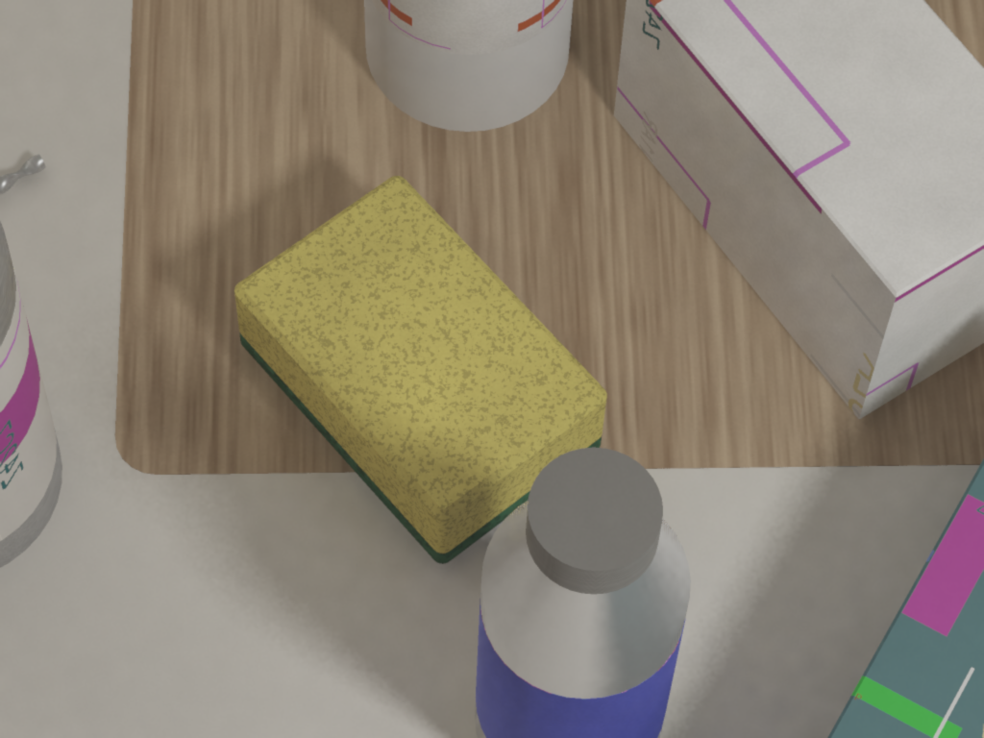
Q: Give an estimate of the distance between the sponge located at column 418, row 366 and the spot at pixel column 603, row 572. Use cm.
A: 14.7
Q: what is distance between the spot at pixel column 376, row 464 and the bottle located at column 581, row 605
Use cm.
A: 12.9
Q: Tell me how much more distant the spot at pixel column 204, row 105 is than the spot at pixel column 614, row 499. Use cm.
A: 19.9
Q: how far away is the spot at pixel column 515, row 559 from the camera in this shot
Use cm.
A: 65.4
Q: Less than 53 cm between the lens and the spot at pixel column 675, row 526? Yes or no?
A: no
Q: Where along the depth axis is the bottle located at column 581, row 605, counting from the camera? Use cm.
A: 64.5
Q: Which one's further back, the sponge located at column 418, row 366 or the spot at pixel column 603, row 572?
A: sponge located at column 418, row 366
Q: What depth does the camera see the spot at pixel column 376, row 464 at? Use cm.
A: 76.0
